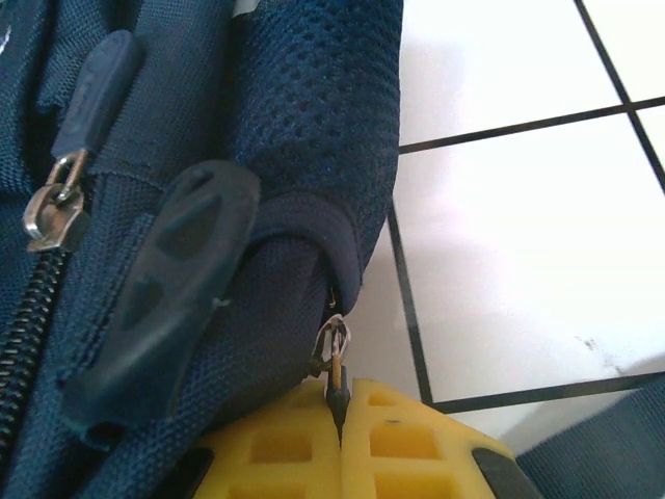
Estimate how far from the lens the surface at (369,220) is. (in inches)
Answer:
~3.7 inches.
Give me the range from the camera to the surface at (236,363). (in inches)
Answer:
~2.6 inches.
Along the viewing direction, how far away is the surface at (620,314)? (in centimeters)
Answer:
~13.6 centimeters.
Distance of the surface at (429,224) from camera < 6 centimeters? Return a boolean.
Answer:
False
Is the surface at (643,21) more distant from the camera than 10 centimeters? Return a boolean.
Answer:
True
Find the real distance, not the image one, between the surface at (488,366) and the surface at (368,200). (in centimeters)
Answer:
~8.0 centimeters.
